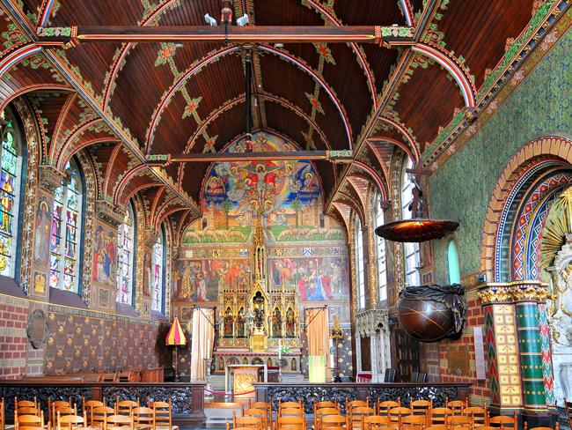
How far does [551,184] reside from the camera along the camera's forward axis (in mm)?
10125

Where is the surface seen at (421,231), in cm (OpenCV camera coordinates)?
(300, 36, 1266)

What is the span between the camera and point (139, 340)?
21.5 metres

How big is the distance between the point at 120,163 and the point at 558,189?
13212mm

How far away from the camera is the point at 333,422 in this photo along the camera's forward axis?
311 inches

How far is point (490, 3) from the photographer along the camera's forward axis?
31.8ft

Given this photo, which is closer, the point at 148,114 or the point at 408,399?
the point at 408,399

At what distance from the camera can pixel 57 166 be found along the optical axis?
49.1 ft

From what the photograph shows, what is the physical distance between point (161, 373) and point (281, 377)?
5194 mm

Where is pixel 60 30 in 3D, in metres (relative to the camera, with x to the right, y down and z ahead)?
(-4.42, -3.61, 11.14)

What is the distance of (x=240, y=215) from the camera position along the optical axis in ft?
86.9

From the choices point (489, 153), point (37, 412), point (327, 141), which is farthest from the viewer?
point (327, 141)

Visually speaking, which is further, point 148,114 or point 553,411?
point 148,114

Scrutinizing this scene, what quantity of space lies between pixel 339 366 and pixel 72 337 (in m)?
12.3

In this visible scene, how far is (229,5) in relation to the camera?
16969 mm

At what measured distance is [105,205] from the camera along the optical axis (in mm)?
18188

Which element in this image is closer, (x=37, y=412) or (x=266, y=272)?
(x=37, y=412)

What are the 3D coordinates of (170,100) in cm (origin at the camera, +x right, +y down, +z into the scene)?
(-386, -383, 1897)

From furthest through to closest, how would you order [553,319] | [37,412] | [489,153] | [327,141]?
1. [327,141]
2. [553,319]
3. [489,153]
4. [37,412]

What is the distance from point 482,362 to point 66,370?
10875 mm

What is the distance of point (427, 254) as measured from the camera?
573 inches

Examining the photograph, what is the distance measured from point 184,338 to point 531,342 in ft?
55.2

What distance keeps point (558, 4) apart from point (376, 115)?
6.83 metres
